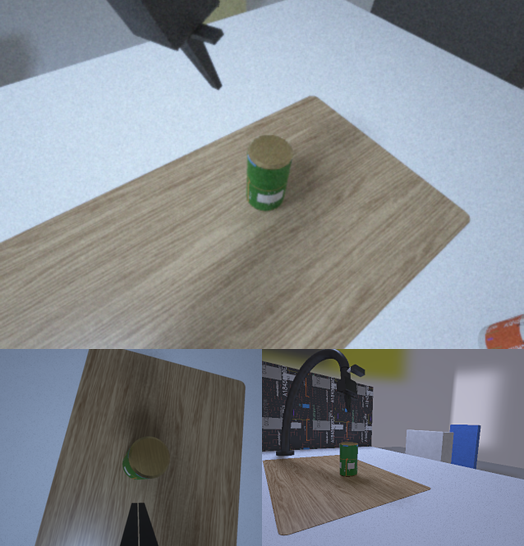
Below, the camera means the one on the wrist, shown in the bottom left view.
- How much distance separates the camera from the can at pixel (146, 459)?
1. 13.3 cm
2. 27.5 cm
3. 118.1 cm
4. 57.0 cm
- 2
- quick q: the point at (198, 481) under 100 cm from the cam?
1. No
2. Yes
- 2
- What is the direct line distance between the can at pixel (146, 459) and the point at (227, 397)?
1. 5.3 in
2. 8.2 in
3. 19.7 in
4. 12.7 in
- 4
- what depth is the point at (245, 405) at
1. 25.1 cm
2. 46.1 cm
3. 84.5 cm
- 2
